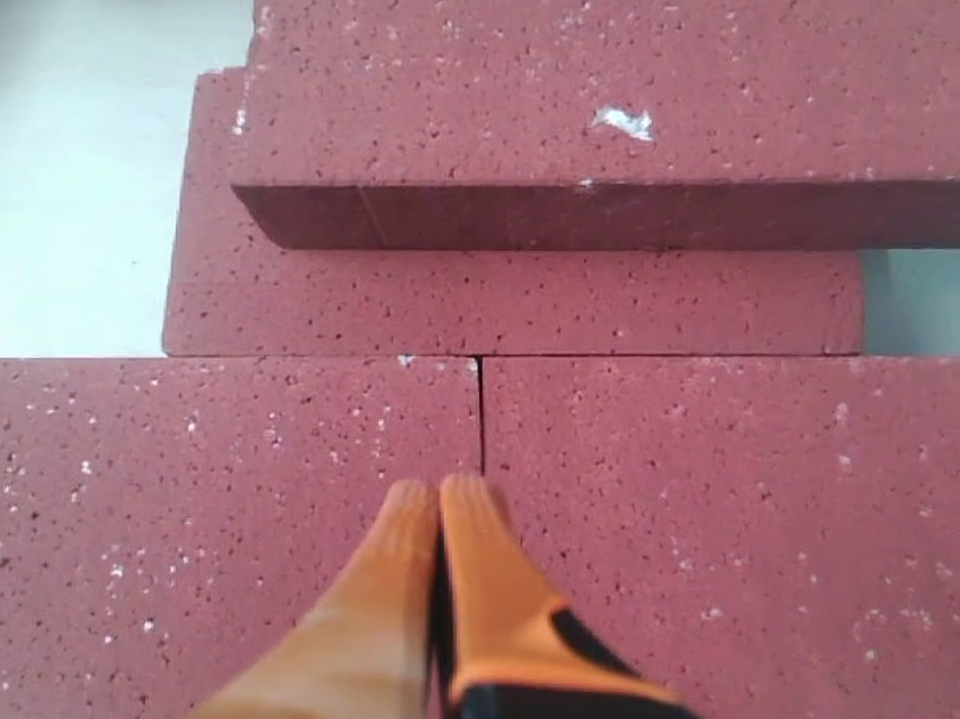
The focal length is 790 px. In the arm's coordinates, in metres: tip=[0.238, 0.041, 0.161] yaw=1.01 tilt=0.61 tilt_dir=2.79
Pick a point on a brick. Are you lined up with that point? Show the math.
Brick: at (146, 516)
Where the gripper would land if it went straight down: (493, 530)
Error right in the image ≈ -0.111 m
Error up in the image ≈ 0.002 m
Image right, in the arm's axes = (cos(yaw), sin(yaw)) = (cos(1.01), sin(1.01)) = (0.532, 0.847)
Image up, in the arm's axes = (-sin(yaw), cos(yaw)) = (-0.847, 0.532)
Move = error right × image right + error up × image up = -0.111 × (0.532, 0.847) + 0.002 × (-0.847, 0.532) = (-0.061, -0.093) m
Target = tip + move = (0.238, 0.041) + (-0.061, -0.093) = (0.177, -0.052) m
Distance to move = √((-0.061)² + (-0.093)²) = 0.111 m
Lined up (within 0.02 m)? 0.111 ≥ 0.02, so no
